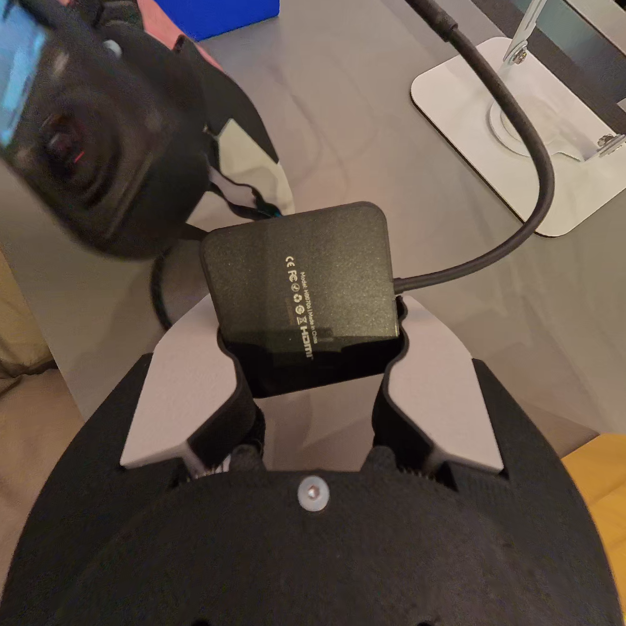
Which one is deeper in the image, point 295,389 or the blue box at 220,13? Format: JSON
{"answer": "blue box at 220,13"}

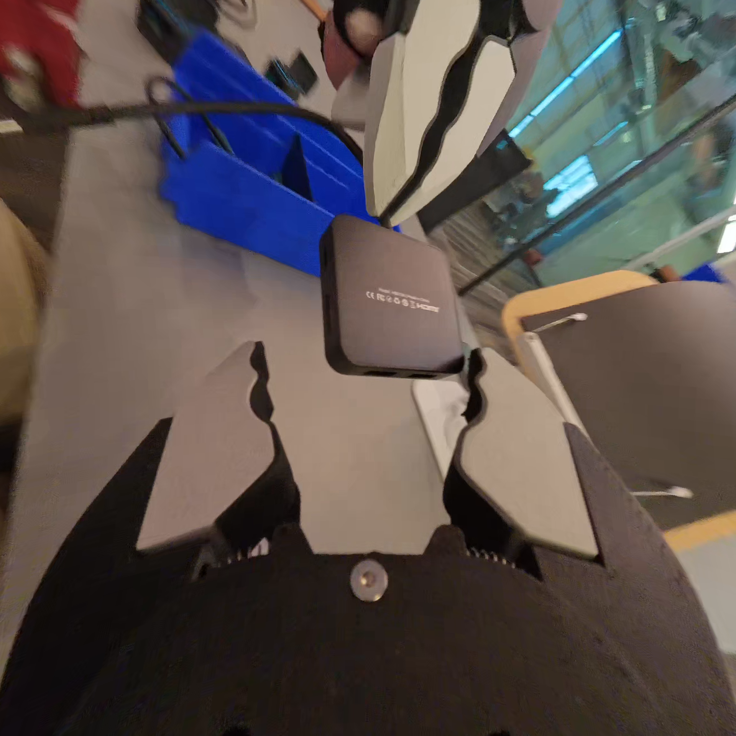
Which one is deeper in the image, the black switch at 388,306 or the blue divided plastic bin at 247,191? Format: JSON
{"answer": "blue divided plastic bin"}

